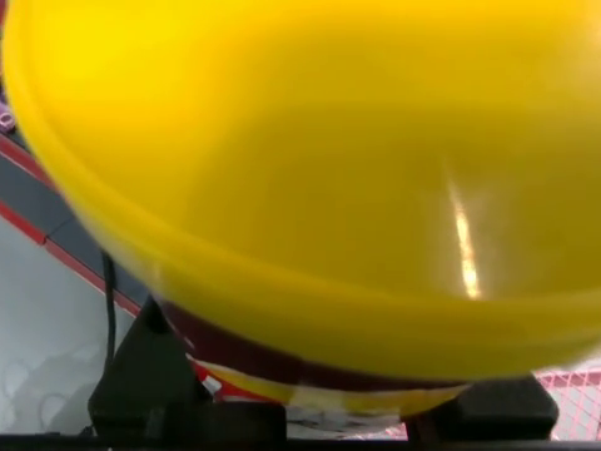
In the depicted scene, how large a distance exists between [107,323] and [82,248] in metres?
0.23

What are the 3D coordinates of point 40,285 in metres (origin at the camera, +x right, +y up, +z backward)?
(-0.783, -0.180, -1.181)

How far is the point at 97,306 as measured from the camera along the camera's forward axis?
1.18 m

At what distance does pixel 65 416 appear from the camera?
3.391 ft

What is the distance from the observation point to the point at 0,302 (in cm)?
114.3

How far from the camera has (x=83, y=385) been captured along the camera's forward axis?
107.8cm

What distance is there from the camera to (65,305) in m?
1.17

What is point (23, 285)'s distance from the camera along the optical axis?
1.17 meters

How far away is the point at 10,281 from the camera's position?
46.16 inches

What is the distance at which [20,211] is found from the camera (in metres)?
1.16

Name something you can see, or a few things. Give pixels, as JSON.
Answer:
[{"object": "yellow lid", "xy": [339, 163]}]

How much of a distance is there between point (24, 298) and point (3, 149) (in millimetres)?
512

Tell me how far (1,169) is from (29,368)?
0.62m

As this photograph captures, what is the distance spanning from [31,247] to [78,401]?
502 mm

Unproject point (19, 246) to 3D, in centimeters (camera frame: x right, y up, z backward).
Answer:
(-88.2, -6.5, -122.3)
